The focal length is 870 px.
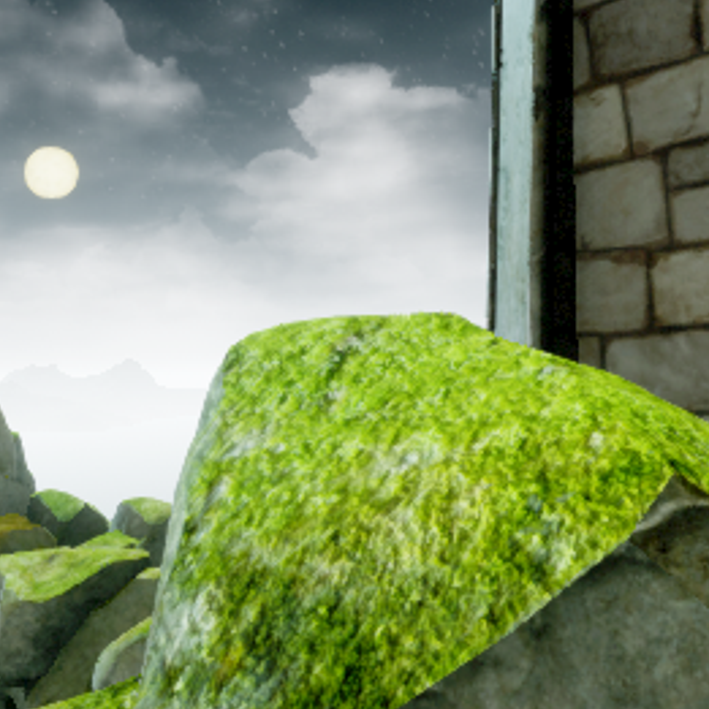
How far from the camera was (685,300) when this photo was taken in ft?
11.7

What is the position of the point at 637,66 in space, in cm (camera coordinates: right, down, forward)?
(117, -123, 370)

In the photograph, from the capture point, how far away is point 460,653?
1.18 m

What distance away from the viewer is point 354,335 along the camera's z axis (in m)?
2.16

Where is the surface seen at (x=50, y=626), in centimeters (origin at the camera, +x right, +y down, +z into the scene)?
(-605, 524, 1705)

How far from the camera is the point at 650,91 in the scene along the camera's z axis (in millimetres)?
3665

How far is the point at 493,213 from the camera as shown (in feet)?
14.8

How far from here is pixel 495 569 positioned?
1250 mm

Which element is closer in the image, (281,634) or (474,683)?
(474,683)

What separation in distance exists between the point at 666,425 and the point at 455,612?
521mm

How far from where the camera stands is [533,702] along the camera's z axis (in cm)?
115

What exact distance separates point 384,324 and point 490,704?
3.84 feet

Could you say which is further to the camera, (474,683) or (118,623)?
(118,623)

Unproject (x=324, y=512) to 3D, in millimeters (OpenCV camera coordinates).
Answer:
(-60, 258, 1494)

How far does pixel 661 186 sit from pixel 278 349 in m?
2.16

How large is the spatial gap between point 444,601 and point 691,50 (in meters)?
3.07

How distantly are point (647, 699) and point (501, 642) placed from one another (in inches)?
7.3

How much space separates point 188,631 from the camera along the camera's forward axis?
1392 millimetres

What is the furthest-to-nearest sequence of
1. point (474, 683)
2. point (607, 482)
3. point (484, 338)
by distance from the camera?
point (484, 338) > point (607, 482) > point (474, 683)

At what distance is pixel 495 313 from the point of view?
14.7 feet

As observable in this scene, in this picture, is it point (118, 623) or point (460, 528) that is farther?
point (118, 623)

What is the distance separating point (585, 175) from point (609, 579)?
2.95 m

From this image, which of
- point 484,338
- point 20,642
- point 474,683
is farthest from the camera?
point 20,642
